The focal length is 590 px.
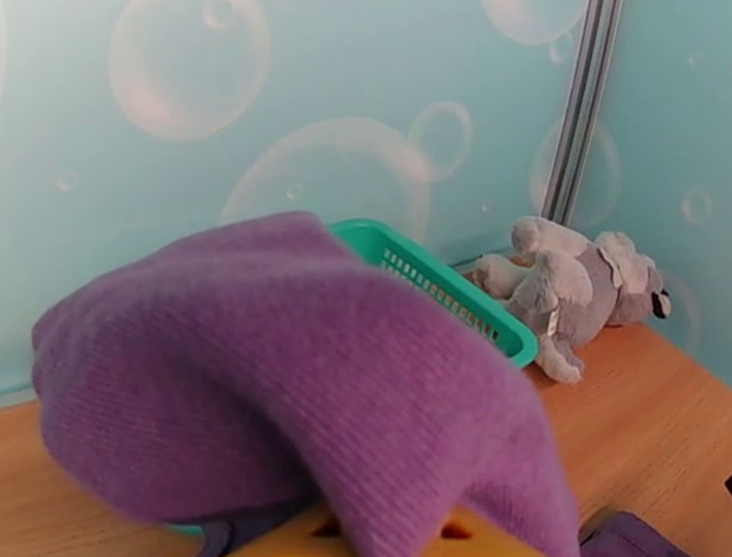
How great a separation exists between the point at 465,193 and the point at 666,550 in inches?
20.16

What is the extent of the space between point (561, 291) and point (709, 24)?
0.401 meters

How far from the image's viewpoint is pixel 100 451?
9.5 centimetres

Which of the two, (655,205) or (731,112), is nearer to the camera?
(731,112)

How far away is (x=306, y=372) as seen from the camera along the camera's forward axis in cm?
7.8

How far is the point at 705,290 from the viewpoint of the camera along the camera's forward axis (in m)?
0.692

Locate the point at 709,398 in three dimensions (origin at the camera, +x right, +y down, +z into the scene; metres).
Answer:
(0.395, 0.146, 0.577)

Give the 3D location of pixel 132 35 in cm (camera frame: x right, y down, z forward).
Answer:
(-20.4, -20.3, 43.7)

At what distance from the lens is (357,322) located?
82mm

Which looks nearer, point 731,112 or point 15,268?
point 15,268

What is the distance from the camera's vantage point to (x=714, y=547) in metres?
0.411

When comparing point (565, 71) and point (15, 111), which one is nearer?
point (15, 111)

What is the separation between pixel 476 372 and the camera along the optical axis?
0.085 metres

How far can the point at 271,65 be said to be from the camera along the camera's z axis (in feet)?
1.720

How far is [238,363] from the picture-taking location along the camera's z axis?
8.1 cm

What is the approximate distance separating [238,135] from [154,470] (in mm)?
486

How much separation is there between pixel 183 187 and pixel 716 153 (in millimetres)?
632

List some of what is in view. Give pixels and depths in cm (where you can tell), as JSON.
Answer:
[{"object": "trousers", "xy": [292, 369], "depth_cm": 7.9}, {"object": "basket", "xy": [465, 299]}]
